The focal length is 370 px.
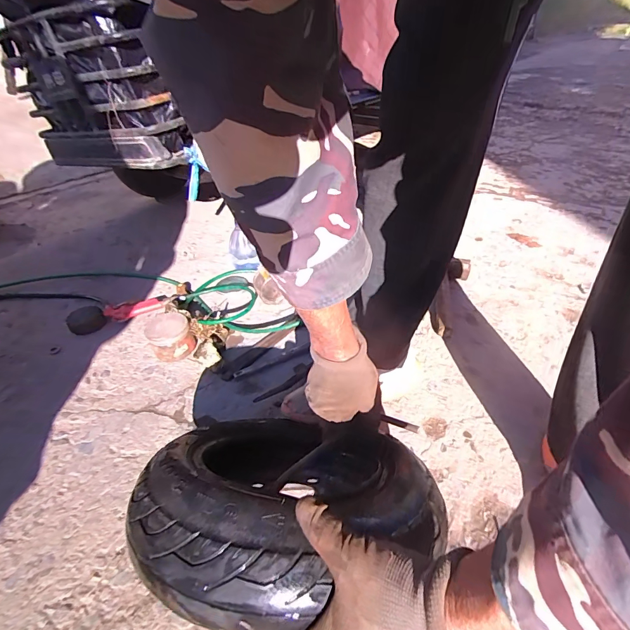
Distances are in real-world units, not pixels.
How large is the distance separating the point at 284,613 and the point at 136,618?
292 millimetres

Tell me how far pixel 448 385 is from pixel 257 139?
582mm

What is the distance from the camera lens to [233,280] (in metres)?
0.999

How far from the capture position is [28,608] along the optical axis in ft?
1.465

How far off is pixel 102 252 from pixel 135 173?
38.0 centimetres

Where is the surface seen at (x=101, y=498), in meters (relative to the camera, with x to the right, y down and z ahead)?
(-0.310, 0.267, 0.550)

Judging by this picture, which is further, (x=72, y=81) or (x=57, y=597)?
(x=72, y=81)

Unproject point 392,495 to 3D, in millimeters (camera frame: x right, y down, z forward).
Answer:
(79, 185, 378)

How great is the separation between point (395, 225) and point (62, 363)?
2.396ft

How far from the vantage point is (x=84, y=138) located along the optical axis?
90.7cm

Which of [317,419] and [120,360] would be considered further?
[120,360]

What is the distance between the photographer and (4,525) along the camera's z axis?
20.63 inches

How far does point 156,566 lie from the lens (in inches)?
11.66

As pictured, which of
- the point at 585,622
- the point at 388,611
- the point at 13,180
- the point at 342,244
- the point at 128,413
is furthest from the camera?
the point at 13,180

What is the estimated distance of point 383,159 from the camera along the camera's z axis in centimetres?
44.2

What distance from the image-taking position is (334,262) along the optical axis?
0.343 metres

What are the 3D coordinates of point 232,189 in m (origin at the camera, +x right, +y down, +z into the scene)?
(-0.064, -0.098, 0.296)

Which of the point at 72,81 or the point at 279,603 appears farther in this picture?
the point at 72,81

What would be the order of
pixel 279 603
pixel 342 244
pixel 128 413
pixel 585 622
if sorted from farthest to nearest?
pixel 128 413
pixel 342 244
pixel 279 603
pixel 585 622

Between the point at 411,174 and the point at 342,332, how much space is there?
21.3 cm

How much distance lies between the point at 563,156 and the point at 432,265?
175.2 centimetres

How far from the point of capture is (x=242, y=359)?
30.02 inches

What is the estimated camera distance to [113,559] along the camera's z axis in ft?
1.598
